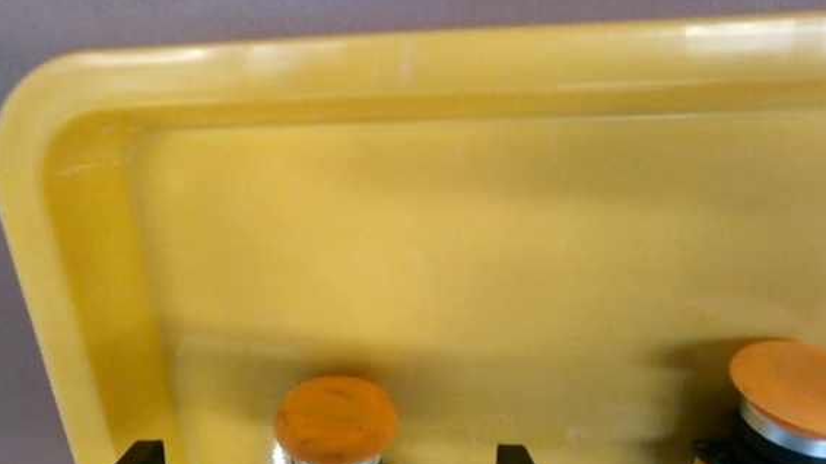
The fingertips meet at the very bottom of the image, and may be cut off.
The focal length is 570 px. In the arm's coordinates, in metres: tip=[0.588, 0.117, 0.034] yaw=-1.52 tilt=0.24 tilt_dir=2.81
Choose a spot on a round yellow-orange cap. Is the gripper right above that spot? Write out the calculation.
Round yellow-orange cap: at (336, 463)
Going straight down, the gripper lands at: (340, 443)
Error right in the picture ≈ -0.001 m
Error up in the picture ≈ -0.004 m
Picture right, in the arm's axes = (cos(yaw), sin(yaw)) = (cos(-1.52), sin(-1.52)) = (0.051, -0.999)
Picture up, in the arm's axes = (-sin(yaw), cos(yaw)) = (0.999, 0.051)
Move = error right × picture right + error up × picture up = -0.001 × (0.051, -0.999) + (-0.004) × (0.999, 0.051) = (-0.004, 0.001) m
New position = tip + move = (0.588, 0.117) + (-0.004, 0.001) = (0.584, 0.118) m
Length of the move = √((-0.004)² + 0.001²) = 0.004 m
Lined up (within 0.02 m)? 0.004 < 0.02, so yes
